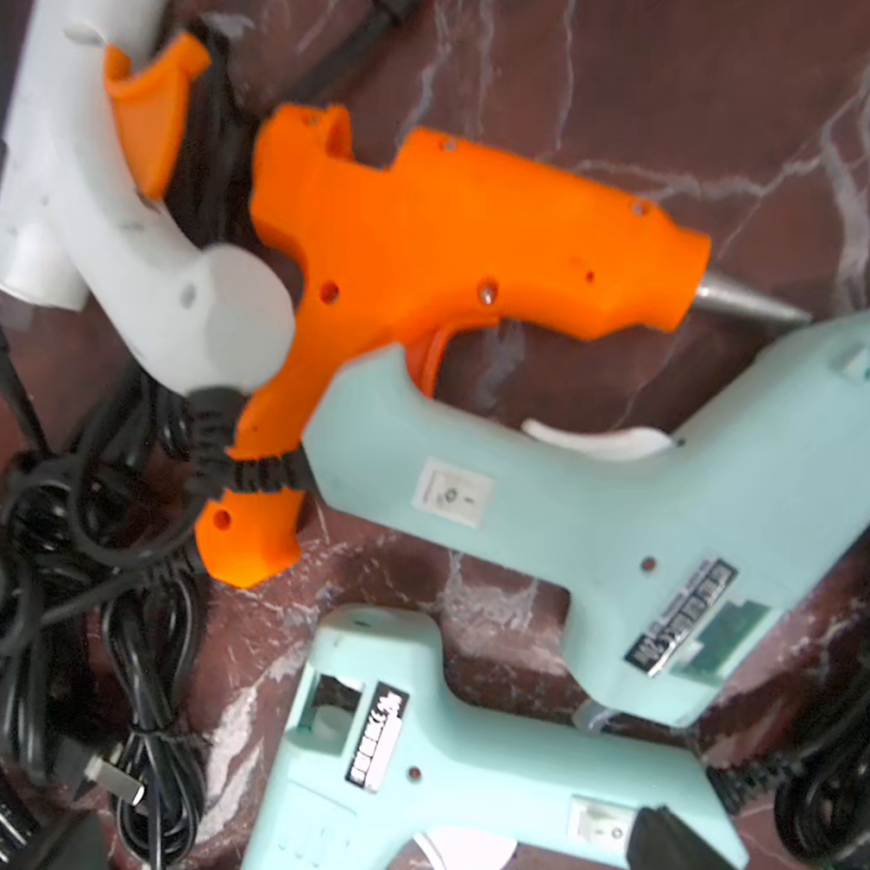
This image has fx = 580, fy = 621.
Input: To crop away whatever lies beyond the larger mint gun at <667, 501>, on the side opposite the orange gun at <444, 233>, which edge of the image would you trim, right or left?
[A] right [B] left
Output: [A]
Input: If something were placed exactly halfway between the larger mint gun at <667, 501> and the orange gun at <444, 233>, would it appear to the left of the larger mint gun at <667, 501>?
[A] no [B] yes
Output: [B]
